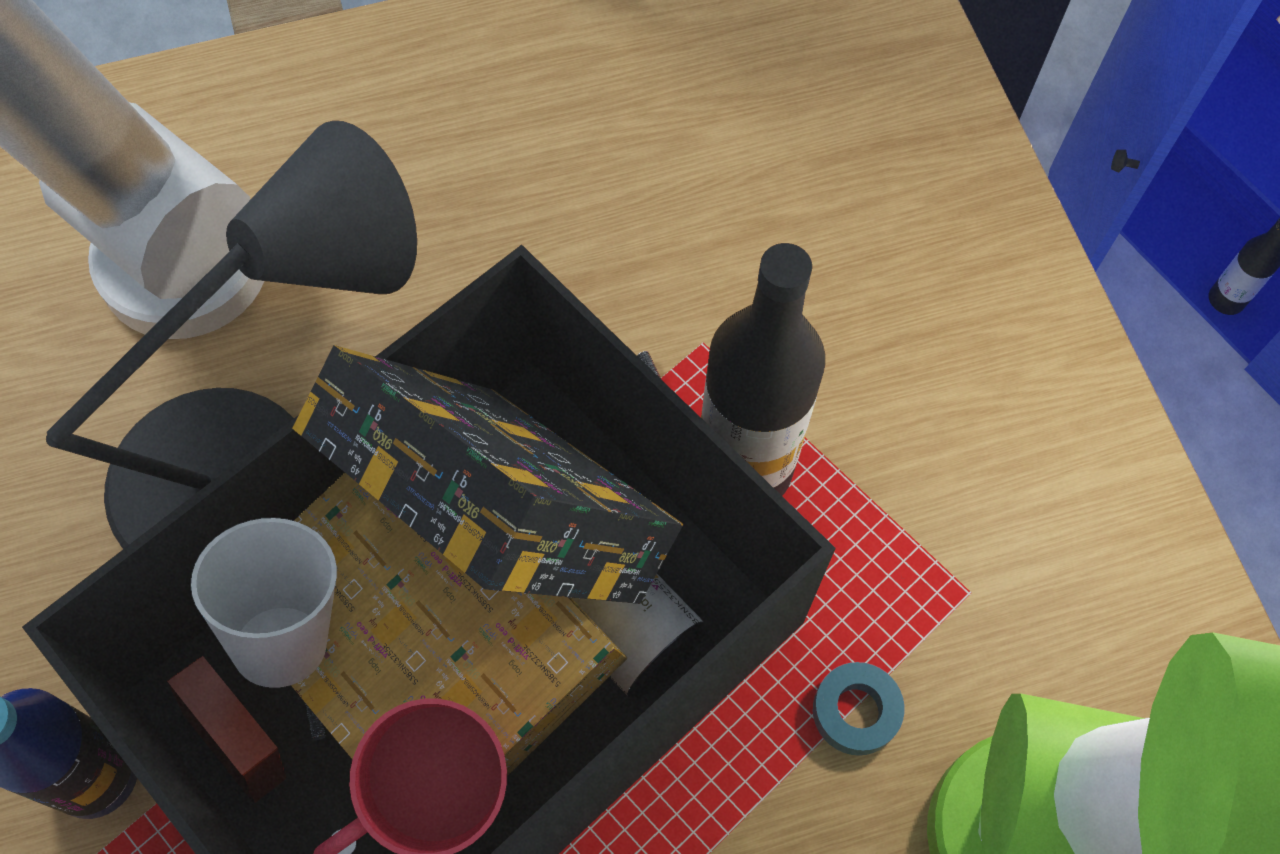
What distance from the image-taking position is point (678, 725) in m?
0.92

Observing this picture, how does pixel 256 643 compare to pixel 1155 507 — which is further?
pixel 1155 507

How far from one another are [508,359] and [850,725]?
0.37 metres

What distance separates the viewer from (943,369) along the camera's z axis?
109.8cm

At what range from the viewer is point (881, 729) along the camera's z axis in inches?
37.80

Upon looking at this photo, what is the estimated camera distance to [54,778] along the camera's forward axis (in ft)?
2.77

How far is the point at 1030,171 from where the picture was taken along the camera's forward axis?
117.6 centimetres

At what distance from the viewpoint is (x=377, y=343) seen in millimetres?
1102

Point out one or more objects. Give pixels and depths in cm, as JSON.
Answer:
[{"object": "box", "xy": [485, 481], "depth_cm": 77.6}, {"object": "cup", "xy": [268, 597], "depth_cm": 89.7}]

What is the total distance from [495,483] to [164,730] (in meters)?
0.37

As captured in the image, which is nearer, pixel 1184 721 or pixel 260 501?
pixel 1184 721

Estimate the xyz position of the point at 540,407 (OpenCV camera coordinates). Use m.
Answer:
(-0.078, -0.015, 1.077)

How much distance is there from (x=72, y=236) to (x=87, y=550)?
0.28 m

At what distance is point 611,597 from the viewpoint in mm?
863

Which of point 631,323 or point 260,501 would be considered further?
point 631,323

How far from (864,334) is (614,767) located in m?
0.44

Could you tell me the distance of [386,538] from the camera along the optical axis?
91.7cm

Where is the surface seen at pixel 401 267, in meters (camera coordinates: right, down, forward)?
(-0.157, -0.105, 0.902)
